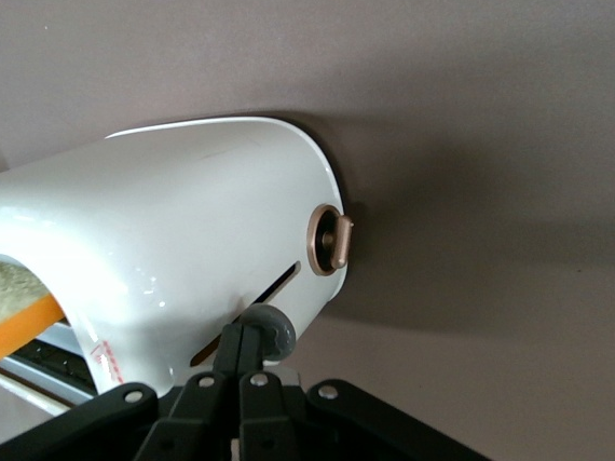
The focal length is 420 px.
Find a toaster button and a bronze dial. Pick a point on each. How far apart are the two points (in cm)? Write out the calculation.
Toaster button: pixel (270, 331), depth ≈ 15.5 cm
Bronze dial: pixel (329, 241), depth ≈ 22.7 cm
Gap across the image ≈ 4.2 cm
Depth gap = 22.7 - 15.5 = 7.2 cm
Straight-line distance = √(gap across the image² + depth gap²) = √(4.2² + 7.2²) = 8.3 cm
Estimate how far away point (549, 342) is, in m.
0.228
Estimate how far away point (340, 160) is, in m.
0.254
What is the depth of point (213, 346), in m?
0.159
